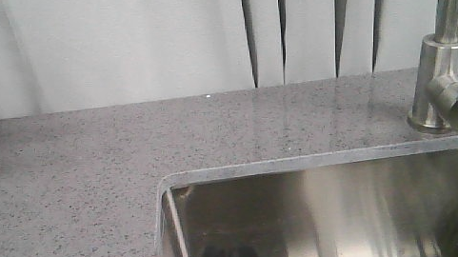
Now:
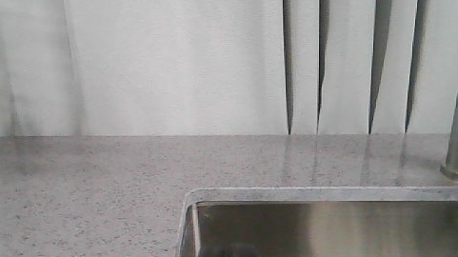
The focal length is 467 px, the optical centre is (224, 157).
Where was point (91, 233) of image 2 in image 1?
[69, 247]
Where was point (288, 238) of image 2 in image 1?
[263, 210]
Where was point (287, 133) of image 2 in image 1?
[253, 87]
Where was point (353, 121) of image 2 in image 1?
[320, 65]
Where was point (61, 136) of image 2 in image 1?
[21, 117]
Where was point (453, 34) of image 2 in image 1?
out of view
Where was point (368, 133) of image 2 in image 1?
[335, 77]
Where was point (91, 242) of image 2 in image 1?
out of view
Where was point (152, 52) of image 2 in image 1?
[101, 20]
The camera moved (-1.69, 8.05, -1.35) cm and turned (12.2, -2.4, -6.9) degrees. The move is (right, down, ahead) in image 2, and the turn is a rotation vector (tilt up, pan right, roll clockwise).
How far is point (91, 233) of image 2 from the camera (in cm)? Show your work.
Same point in image 1: (69, 247)
Lens distortion: small
With the camera's turn undone = (69, 247) rotated by (-12.2, 2.4, 6.9) degrees = (65, 334)
Parallax in y = 334 - 233 = 101 px
Pixels from centre = 334 - 157 = 177 px
Depth = (focal length * move down - pixels from centre * move ahead) / parallax = (467 * 8.05 - 177 * (-1.35)) / 101 = (3759.35 - (-238.95)) / 101 = 3998.3 / 101 = 39.6 cm
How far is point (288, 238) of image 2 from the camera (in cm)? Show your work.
Same point in image 1: (263, 210)
Lens distortion: small
With the camera's turn undone = (263, 210) rotated by (-12.2, 2.4, 6.9) degrees = (272, 321)
Parallax in y = 321 - 238 = 83 px
Pixels from centre = 321 - 157 = 164 px
Depth = (focal length * move down - pixels from centre * move ahead) / parallax = (467 * 8.05 - 164 * (-1.35)) / 83 = (3759.35 - (-221.4)) / 83 = 3980.75 / 83 = 48.0 cm
